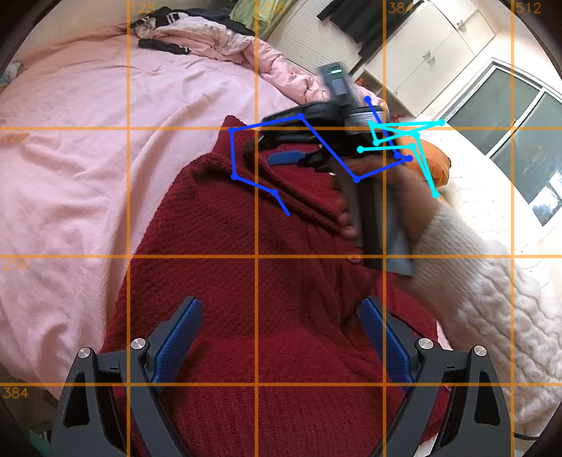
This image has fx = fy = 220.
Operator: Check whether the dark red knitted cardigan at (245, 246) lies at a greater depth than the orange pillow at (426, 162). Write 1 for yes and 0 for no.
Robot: 0
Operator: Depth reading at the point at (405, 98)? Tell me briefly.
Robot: Roughly 1293 millimetres from the viewpoint.
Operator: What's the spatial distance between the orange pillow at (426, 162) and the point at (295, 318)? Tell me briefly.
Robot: That's roughly 980 millimetres.
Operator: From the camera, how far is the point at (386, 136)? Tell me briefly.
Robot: Somewhere near 142 millimetres.
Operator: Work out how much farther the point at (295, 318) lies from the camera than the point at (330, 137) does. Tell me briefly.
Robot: Something like 42 millimetres.
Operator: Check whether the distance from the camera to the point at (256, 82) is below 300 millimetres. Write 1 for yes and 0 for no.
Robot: 0
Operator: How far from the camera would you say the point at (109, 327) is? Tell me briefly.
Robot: I'd estimate 101 millimetres.
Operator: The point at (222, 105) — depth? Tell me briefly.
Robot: I'd say 405 millimetres.
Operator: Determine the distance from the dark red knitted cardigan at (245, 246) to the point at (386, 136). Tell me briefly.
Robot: About 169 millimetres, straight-line.
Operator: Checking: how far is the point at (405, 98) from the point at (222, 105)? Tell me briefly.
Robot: Roughly 1702 millimetres in a straight line.
